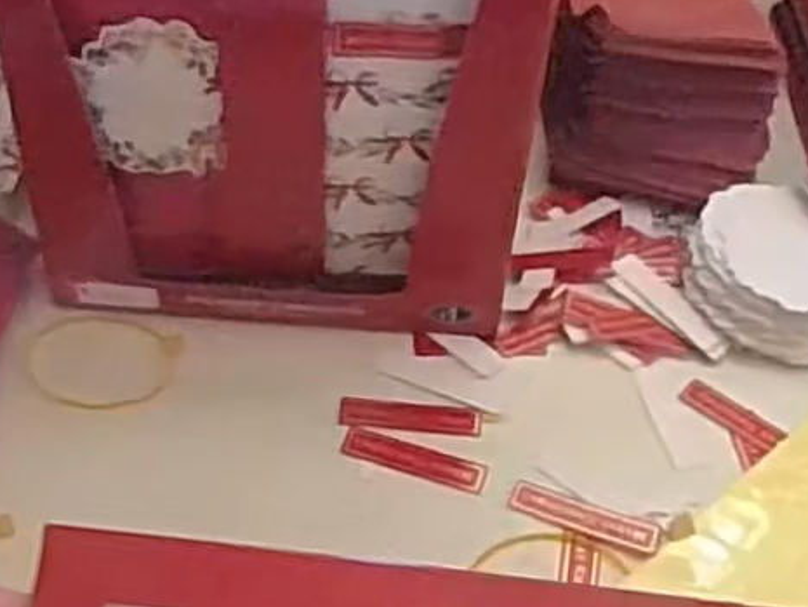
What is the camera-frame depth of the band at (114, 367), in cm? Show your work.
Edge pixels: (28, 354), (175, 368)
Real span across the line of sight ~ 6.3 cm
Apparent span = sqrt((175 - 28)**2 + (368 - 354)**2) = 148 px
Focal length ~ 1130 px
Depth = focal length * real span / apparent span = 1130 * 6.3 / 148 = 48.1 cm
